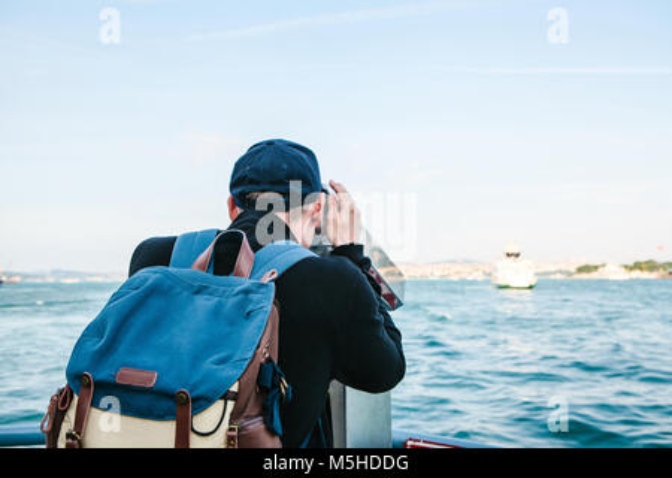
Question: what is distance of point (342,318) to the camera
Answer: Roughly 1601 millimeters from the viewpoint.

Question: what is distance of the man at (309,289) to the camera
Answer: Roughly 1589 millimeters from the viewpoint.

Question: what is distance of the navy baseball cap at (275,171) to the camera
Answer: Roughly 1729 millimeters from the viewpoint.

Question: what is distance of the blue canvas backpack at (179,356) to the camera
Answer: Roughly 1463 millimeters from the viewpoint.

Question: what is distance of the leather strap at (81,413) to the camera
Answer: Roughly 1466 millimeters from the viewpoint.

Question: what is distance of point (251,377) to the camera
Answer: Roughly 1462 millimeters from the viewpoint.

